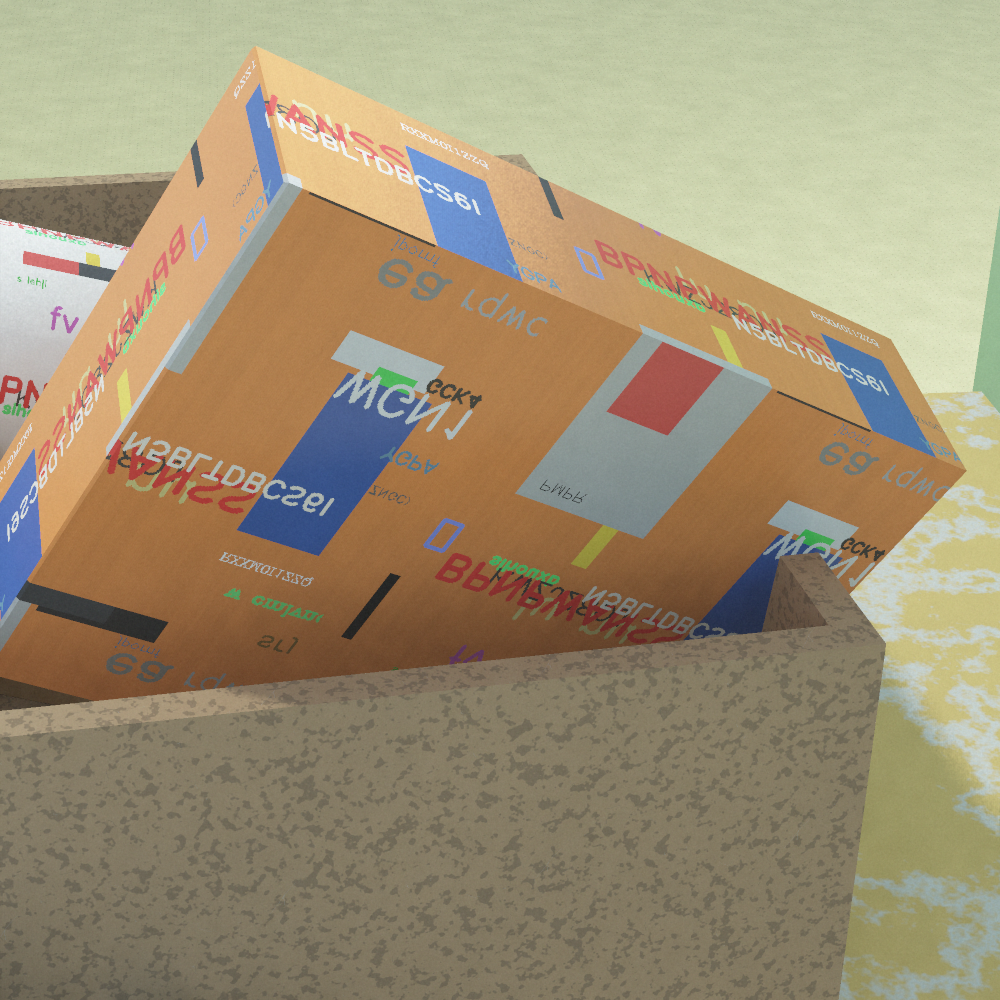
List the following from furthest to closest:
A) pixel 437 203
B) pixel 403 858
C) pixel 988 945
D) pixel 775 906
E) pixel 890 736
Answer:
pixel 890 736 > pixel 988 945 > pixel 775 906 > pixel 403 858 > pixel 437 203

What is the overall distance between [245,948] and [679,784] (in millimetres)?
118

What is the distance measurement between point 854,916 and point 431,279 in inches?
12.58

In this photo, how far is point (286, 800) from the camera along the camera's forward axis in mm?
482

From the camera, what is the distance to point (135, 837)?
477 mm

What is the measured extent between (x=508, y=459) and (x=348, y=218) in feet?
0.283

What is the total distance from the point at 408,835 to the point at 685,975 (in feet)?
0.317

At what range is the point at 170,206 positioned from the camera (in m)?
0.480

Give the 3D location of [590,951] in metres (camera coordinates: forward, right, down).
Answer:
(0.527, 0.024, 0.120)

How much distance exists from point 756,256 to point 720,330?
2517 millimetres

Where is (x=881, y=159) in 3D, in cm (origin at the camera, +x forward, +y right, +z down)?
(340.7, 65.7, -58.7)

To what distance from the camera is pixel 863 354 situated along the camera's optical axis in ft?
1.810

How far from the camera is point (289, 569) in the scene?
503 millimetres

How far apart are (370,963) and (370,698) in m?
0.082

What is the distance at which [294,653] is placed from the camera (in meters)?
0.525

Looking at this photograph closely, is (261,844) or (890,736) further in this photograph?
(890,736)

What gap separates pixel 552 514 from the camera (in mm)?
510

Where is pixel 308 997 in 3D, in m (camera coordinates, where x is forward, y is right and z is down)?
(0.512, -0.050, 0.129)

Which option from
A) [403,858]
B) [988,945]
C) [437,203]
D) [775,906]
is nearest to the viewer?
[437,203]

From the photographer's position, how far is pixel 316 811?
48.5cm

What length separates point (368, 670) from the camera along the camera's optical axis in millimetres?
535
